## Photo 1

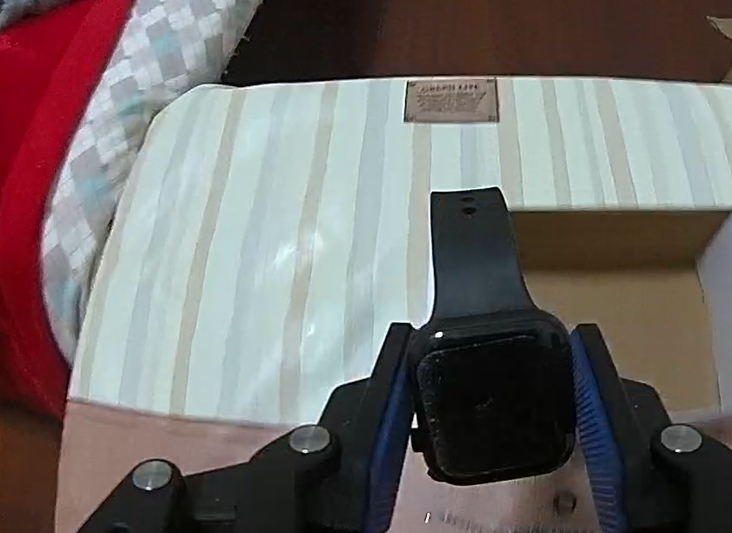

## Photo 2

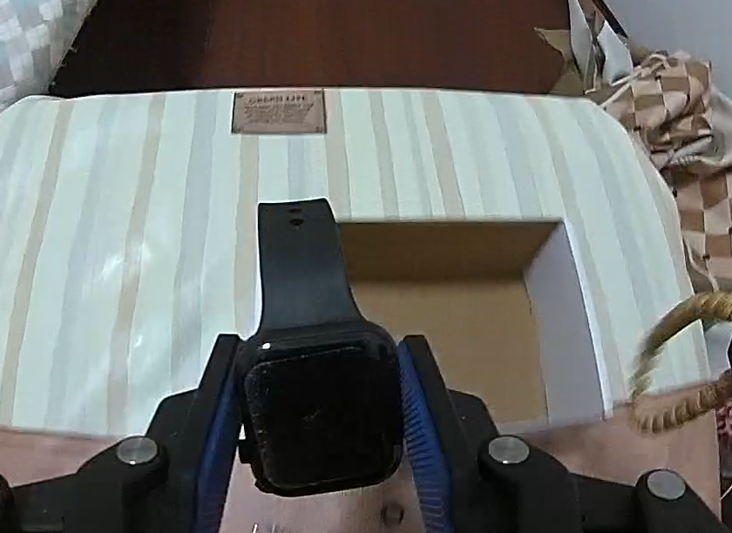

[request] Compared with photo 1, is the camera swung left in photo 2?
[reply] No.
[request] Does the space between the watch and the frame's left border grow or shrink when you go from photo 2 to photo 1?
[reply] Grow.
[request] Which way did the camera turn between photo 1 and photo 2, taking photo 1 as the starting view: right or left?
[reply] Right.
